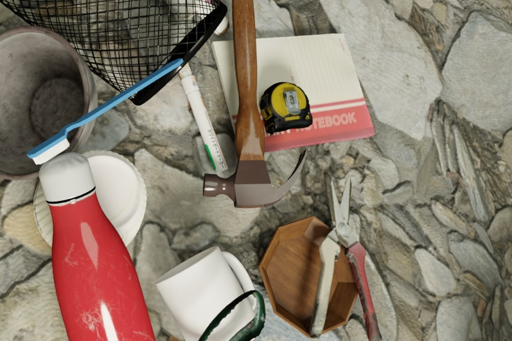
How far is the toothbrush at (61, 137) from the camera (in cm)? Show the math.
Edges: (33, 160), (181, 58)
Physical size across the line of sight: about 16.1 cm
Size in pixels = sqrt((181 - 33)^2 + (160 - 58)^2) = 180 px
Focal length: about 590 px
Depth = focal length * physical size / size in pixels = 590 * 16.1 / 180 = 52.8 cm
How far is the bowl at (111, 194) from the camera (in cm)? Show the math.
Edges: (33, 198), (147, 198)
Physical size across the line of sight: about 11.4 cm
Size in pixels = 147 - 33 = 114 px
Depth = focal length * physical size / size in pixels = 590 * 11.4 / 114 = 59.0 cm
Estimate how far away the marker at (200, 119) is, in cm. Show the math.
Edges: (183, 67), (221, 172)
Physical size across the line of sight: about 13.2 cm
Size in pixels = sqrt((221 - 183)^2 + (172 - 67)^2) = 112 px
Depth = focal length * physical size / size in pixels = 590 * 13.2 / 112 = 69.5 cm
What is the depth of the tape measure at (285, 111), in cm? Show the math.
Edges: (260, 111), (309, 102)
Physical size across the line of sight: about 6.1 cm
Size in pixels = sqrt((309 - 260)^2 + (111 - 102)^2) = 50 px
Depth = focal length * physical size / size in pixels = 590 * 6.1 / 50 = 72.0 cm
